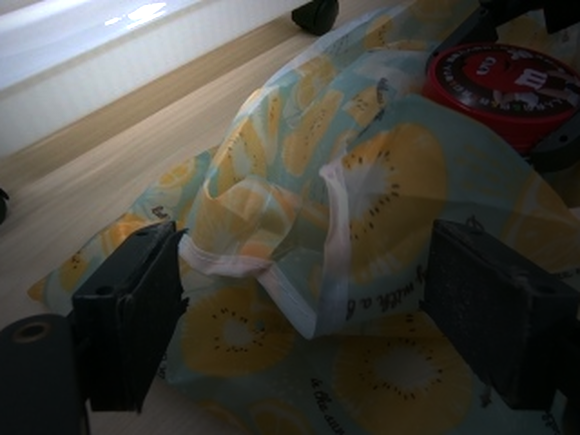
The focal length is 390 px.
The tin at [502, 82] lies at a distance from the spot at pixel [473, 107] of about 21 mm.
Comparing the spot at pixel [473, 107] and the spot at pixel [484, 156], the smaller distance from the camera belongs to the spot at pixel [484, 156].
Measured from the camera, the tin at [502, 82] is 170 mm away.
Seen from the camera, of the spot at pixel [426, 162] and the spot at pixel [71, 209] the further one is the spot at pixel [71, 209].
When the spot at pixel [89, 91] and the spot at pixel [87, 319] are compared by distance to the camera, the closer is the spot at pixel [87, 319].
